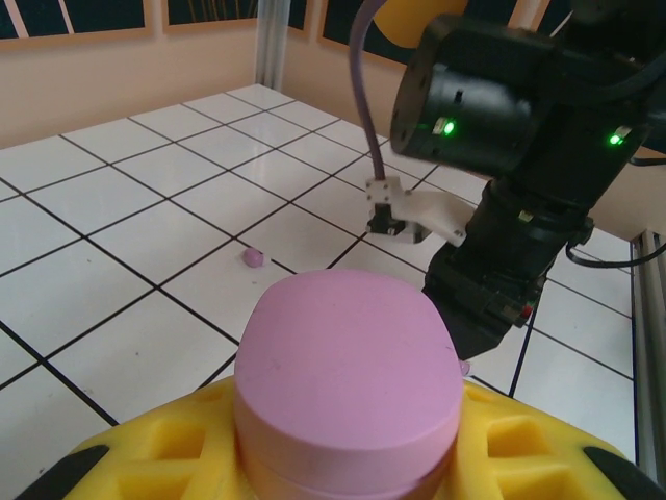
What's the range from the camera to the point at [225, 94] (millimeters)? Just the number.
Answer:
736
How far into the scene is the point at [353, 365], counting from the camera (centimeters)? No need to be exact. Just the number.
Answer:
7
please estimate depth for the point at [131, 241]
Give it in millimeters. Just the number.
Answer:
401
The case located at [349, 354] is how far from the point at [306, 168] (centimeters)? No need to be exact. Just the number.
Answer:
53
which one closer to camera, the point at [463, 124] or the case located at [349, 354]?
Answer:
case located at [349, 354]
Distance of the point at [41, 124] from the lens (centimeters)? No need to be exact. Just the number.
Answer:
51
